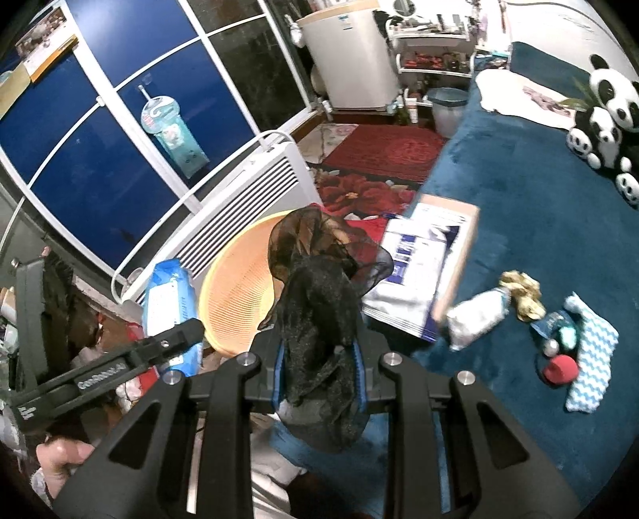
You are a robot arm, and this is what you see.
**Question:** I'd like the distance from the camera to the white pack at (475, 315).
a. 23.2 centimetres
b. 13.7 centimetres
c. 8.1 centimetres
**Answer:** a

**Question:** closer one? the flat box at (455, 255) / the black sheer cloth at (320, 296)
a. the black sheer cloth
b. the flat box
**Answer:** a

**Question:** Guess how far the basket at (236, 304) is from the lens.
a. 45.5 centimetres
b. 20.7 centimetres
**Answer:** a

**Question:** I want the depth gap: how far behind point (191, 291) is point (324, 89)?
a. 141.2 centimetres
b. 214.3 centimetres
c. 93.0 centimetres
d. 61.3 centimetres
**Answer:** a

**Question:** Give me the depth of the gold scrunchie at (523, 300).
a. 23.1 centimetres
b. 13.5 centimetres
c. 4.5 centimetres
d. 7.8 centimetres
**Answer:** a

